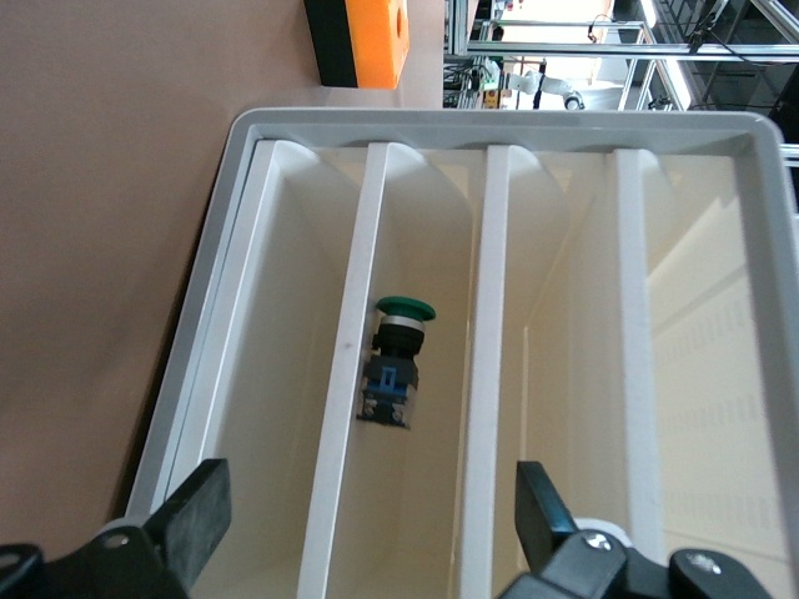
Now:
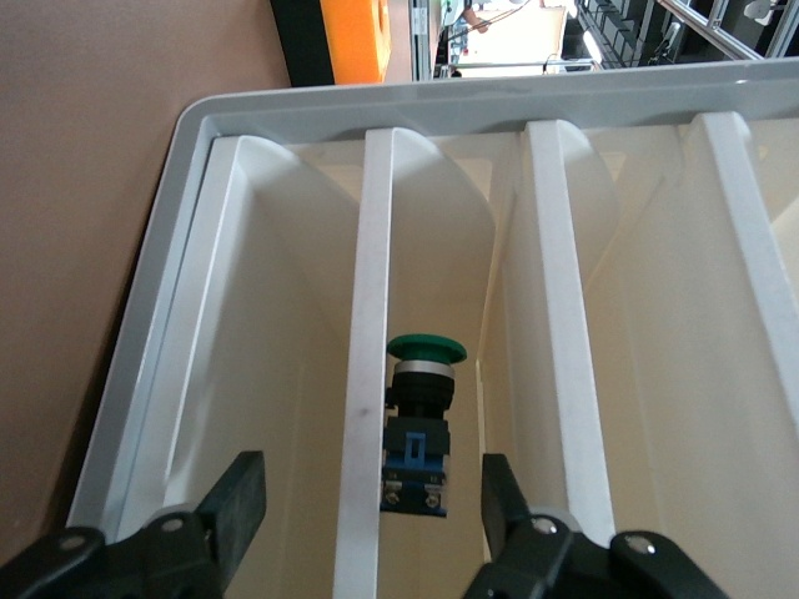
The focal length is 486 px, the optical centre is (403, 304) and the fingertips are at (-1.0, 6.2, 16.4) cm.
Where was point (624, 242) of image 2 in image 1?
[575, 235]
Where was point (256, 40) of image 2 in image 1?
[293, 48]
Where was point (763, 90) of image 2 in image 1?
[662, 135]
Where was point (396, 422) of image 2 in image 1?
[377, 359]
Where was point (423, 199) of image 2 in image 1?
[413, 194]
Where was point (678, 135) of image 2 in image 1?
[605, 162]
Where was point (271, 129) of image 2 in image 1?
[300, 135]
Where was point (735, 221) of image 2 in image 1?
[622, 235]
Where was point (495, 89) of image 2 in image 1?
[464, 118]
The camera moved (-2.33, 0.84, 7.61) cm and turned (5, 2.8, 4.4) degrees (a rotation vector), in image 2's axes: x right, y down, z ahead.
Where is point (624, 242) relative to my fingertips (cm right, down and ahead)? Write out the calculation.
Same point in image 1: (575, 235)
Lens distortion: small
Corrected for the turn = (575, 235) rotated by (-5, -2.8, -4.4) degrees = (543, 267)
Parallax in x = 543 - 624 = -81 px
Pixels from centre = 543 - 403 = 140 px
Depth = (focal length * move right - pixels from centre * move ahead) / parallax = (486 * (-2.33) - 140 * 7.61) / (-81) = (-1132.38 - 1065.4) / (-81) = -2197.78 / (-81) = 27.1 cm
Right of the camera = (x - centre x) * depth / focal length = (624 - 403) * 27.1 / 486 = 12.3 cm
Down from the camera = (y - centre y) * depth / focal length = (242 - 304) * 27.1 / 486 = -3.5 cm
From the fingertips = (right, down, depth) - fingertips = (12.3, -3.5, 27.1) - (-1.0, 6.2, 16.4) = (13.3, -9.7, 10.7) cm
Between the fingers? no
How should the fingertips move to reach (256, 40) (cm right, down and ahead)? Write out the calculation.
Same point in image 1: (293, 48)
Lens distortion: small
Corrected for the turn = (293, 48) rotated by (-5, -2.8, -4.4) degrees = (255, 107)
Parallax in y = 107 - 40 = 67 px
Pixels from centre = 107 - 304 = -197 px
Depth = (focal length * move down - pixels from centre * move ahead) / parallax = (486 * 0.84 - (-197) * 7.61) / 67 = (408.24 - (-1499.17)) / 67 = 1907.41 / 67 = 28.5 cm
Right of the camera ~ -8.7 cm
Down from the camera ~ -15.7 cm
From the fingertips = (right, down, depth) - fingertips = (-8.7, -15.7, 28.5) - (-1.0, 6.2, 16.4) = (-7.7, -21.9, 12.1) cm
Between the fingers? no
